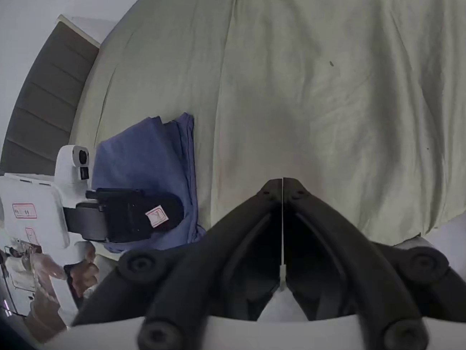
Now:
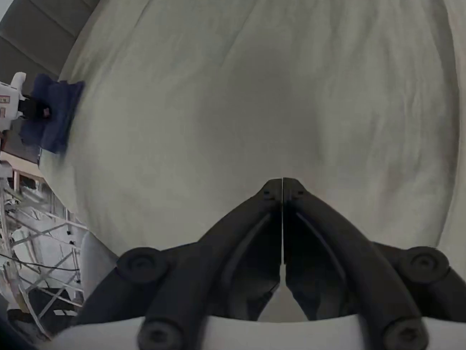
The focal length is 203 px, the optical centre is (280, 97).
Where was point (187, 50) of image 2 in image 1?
[124, 122]
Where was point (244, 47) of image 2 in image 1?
[143, 111]
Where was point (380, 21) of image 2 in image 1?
[195, 68]
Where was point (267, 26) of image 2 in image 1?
[151, 96]
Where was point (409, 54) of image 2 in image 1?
[205, 82]
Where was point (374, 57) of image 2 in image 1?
[188, 93]
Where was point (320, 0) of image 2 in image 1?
[172, 69]
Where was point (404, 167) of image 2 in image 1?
[196, 150]
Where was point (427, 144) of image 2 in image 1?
[208, 133]
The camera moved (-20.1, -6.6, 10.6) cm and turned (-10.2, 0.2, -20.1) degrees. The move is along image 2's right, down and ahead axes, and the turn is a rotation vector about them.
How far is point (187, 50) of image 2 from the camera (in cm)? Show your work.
In image 1: (124, 122)
Lens distortion: too large to triangulate
Depth by eye ≈ 22.9 cm
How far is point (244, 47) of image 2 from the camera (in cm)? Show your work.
In image 1: (143, 111)
Lens distortion: too large to triangulate
Depth by eye ≈ 20.7 cm
